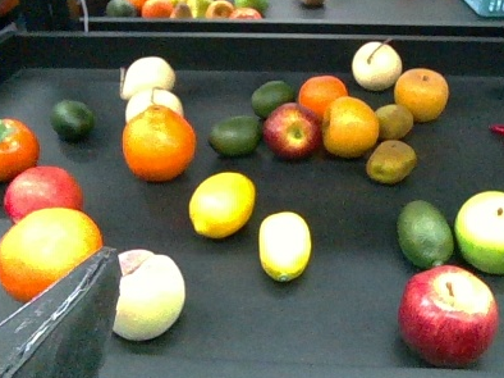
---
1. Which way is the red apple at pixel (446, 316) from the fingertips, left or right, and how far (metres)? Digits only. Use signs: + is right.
0.117
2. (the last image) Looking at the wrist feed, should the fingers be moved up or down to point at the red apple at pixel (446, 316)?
down
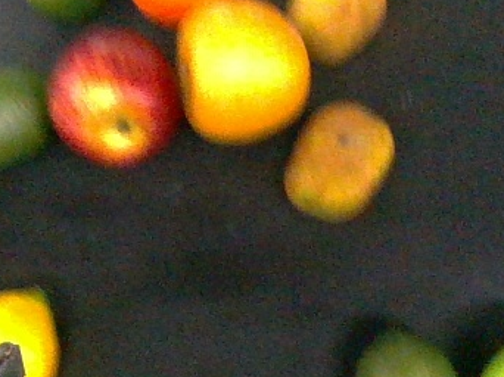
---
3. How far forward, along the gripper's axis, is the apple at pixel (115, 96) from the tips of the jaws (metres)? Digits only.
0.226
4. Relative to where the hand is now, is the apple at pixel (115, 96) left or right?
left
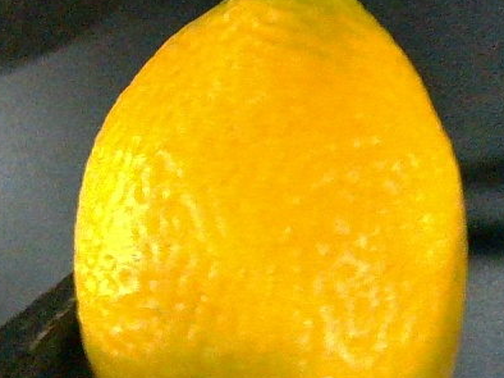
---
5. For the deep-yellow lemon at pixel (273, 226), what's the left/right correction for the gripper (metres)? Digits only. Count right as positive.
-0.010
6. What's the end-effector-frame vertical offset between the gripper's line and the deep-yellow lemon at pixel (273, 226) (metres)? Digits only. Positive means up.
0.031
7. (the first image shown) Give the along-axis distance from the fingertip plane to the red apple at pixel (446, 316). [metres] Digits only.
0.218
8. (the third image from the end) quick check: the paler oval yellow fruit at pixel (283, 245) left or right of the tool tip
left
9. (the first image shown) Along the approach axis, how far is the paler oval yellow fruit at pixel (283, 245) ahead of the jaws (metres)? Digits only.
0.336
